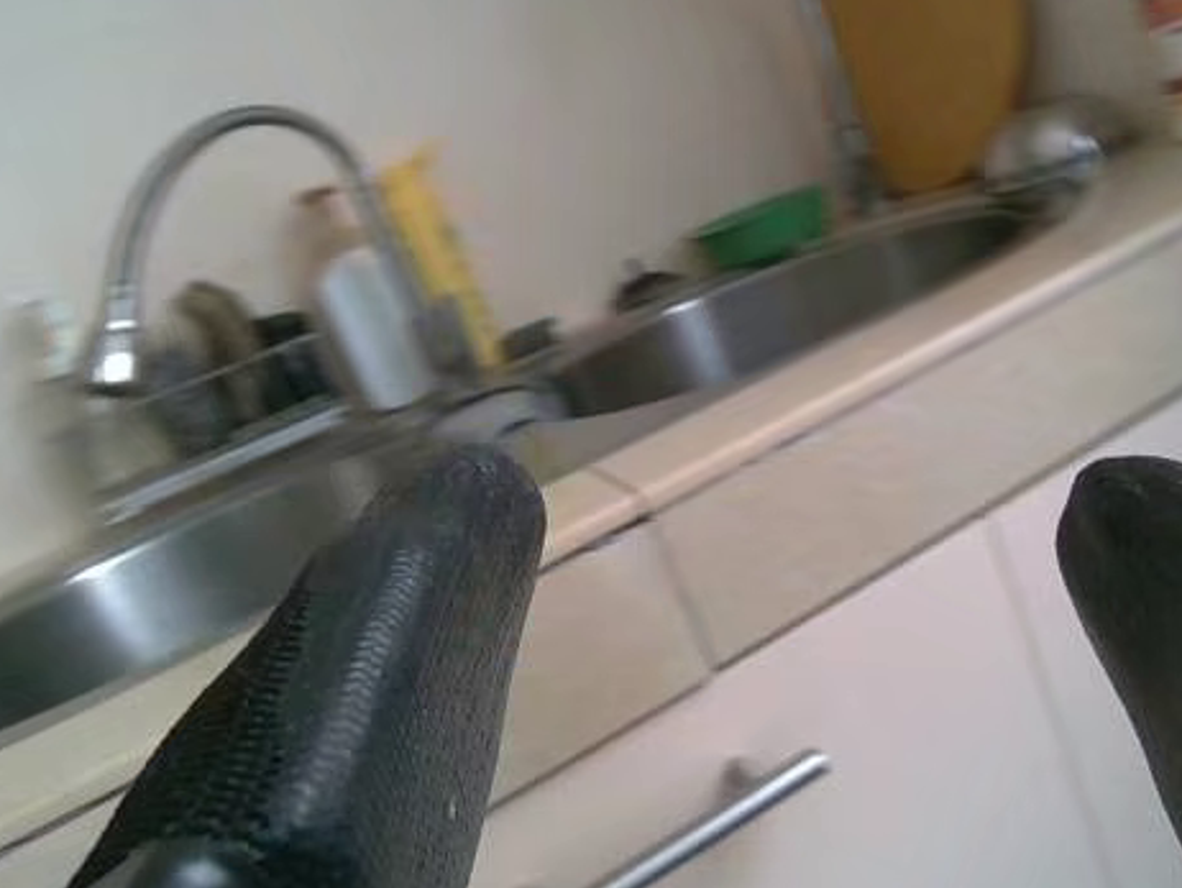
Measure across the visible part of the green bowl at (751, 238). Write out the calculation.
Physical size ≈ 11.8 cm
Opposite edges: (709, 256), (828, 208)
Size in pixels = √((828 − 709)² + (256 − 208)²) = 128 px
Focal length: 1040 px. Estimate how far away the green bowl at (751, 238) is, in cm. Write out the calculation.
Distance from the camera = focal length × physical size ÷ size in pixels = 1040 × 11.8 ÷ 128 = 95.9 cm
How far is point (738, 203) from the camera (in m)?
1.04
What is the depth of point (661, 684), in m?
0.41
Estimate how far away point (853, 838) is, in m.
0.46
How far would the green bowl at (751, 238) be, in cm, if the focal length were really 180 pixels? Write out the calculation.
Distance from the camera = focal length × physical size ÷ size in pixels = 180 × 11.8 ÷ 128 = 16.6 cm
